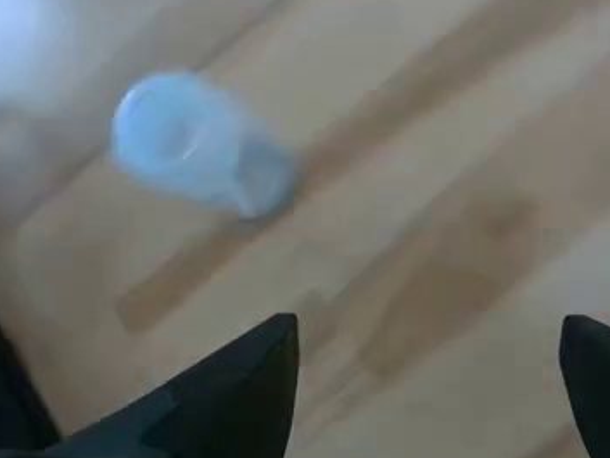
i need the depth for the pale bottle seen at (196,146)
Use cm. -> About 16.1 cm from the camera.
Depth check: which is nearer the camera, the spot at (190,284) or the spot at (16,137)? -> The spot at (190,284), it seems.
From the camera, how far is the spot at (349,37)? Use cm. -> Looks like 21.0 cm.
Which is the closer of the two, the spot at (159,360) or the spot at (253,154)? -> The nearer one is the spot at (253,154).
I want to know how far the spot at (187,325) is from the camera. Use cm. -> 21.9 cm or so.
Depth of the spot at (171,358) from the viewer? Use cm. -> Maybe 22.0 cm.
How far does the spot at (171,358) sit from the spot at (190,284)? Use cm. -> 2.9 cm or so.
